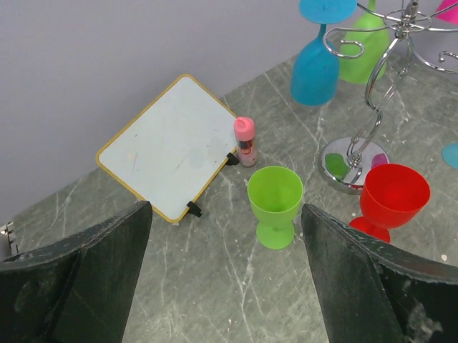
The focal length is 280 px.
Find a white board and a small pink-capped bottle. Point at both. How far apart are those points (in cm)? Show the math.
White board: at (168, 146), depth: about 60.5 cm
Small pink-capped bottle: at (245, 141), depth: about 57.8 cm
Offset across the image: about 16.5 cm
Depth offset = 60.5 - 57.8 = 2.7 cm
Total distance = sqrt(offset across the image^2 + depth offset^2) = sqrt(16.5^2 + 2.7^2) = 16.7 cm
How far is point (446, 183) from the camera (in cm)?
56.0
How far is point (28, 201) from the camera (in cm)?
67.3
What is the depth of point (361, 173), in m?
0.580
